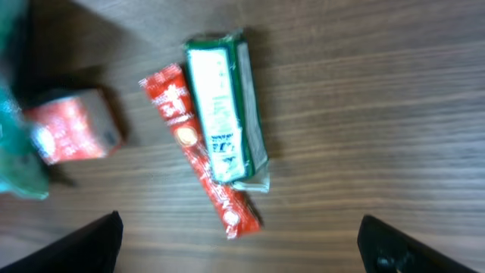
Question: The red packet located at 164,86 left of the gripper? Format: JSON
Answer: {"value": true}

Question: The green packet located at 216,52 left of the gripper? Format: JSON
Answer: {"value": true}

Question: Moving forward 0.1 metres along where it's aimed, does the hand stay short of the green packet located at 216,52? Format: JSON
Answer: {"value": false}

